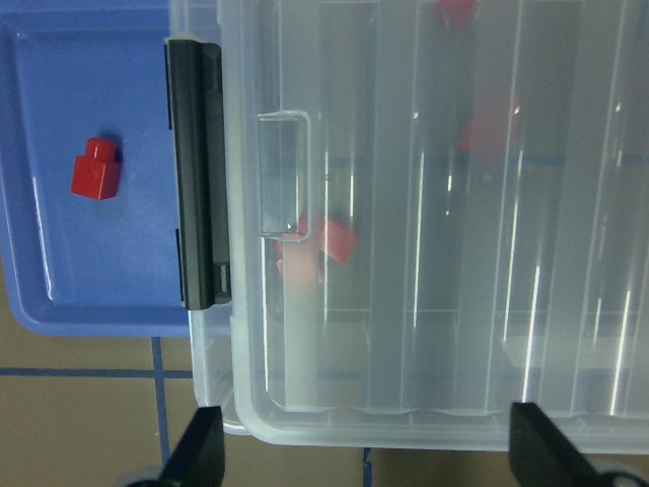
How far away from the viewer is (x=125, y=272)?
499 millimetres

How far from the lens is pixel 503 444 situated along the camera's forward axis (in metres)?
0.281

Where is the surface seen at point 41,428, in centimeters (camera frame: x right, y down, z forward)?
(-33.7, 21.6, 55.2)

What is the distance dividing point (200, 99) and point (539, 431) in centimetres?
25.5

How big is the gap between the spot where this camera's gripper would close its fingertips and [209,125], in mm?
208

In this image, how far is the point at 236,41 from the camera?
0.271m

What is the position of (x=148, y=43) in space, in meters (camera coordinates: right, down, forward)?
(-0.169, -0.192, 0.445)

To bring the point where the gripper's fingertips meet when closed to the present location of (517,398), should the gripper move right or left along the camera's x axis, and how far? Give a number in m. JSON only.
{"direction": "right", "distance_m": 0.103}

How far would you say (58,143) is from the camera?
47.1cm

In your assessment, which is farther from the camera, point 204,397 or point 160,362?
point 160,362

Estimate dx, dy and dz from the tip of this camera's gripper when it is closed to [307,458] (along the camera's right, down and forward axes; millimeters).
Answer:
(-35, 189, 384)

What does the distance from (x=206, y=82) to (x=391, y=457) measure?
45.0cm

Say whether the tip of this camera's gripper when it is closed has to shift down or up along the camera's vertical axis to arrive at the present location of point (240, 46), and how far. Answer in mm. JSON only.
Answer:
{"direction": "up", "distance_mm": 172}

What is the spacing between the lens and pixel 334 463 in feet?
1.783

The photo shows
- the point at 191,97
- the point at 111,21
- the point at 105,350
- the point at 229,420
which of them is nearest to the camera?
the point at 191,97

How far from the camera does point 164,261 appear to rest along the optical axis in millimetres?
493

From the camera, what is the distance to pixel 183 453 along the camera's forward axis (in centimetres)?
11.7

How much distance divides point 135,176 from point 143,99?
0.075 metres

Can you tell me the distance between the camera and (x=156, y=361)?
0.524 metres

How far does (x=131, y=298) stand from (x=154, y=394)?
116 mm

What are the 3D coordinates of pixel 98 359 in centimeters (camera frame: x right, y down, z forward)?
(-25.6, 12.8, 52.6)

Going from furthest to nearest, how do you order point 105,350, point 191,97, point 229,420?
1. point 105,350
2. point 229,420
3. point 191,97

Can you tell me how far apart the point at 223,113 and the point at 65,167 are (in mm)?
272

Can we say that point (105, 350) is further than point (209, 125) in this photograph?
Yes

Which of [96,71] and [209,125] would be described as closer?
[209,125]

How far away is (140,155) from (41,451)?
38.1cm

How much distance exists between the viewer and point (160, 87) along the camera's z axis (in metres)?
0.453
